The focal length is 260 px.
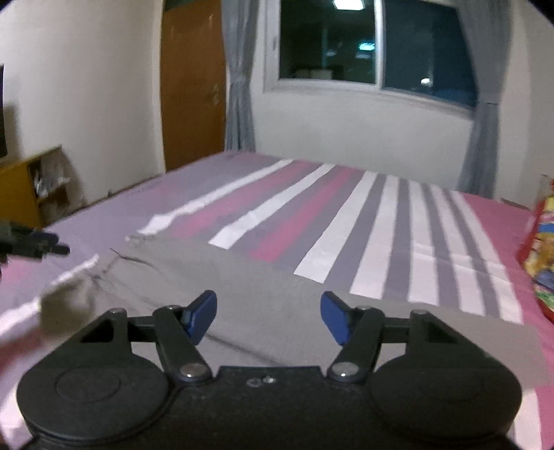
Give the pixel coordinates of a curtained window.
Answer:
(374, 45)

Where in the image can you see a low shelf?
(31, 187)

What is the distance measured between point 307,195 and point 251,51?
155.4 centimetres

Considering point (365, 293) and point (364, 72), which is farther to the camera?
point (364, 72)

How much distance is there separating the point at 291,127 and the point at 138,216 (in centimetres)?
150.2

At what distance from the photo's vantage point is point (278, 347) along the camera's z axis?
31.7cm

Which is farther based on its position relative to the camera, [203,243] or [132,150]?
[132,150]

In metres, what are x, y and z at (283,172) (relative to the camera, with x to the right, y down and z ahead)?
(0.049, -0.272, 1.060)

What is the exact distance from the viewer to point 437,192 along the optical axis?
94.9 centimetres

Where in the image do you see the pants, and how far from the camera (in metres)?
[242,287], 0.418 metres

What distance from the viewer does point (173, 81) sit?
6.278ft

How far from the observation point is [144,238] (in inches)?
21.85

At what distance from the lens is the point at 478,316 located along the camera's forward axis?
0.34 m

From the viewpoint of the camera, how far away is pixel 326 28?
145.3 cm

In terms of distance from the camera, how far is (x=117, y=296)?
37.6 centimetres

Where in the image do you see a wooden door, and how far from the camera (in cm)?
(194, 87), 189.6 cm

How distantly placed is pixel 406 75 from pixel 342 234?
1615 mm

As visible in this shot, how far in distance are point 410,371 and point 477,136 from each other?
1980 millimetres

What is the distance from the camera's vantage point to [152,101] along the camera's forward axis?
6.652 ft

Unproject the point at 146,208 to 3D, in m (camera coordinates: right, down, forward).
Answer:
(-0.386, -0.091, 0.729)

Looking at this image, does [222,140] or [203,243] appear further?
[222,140]
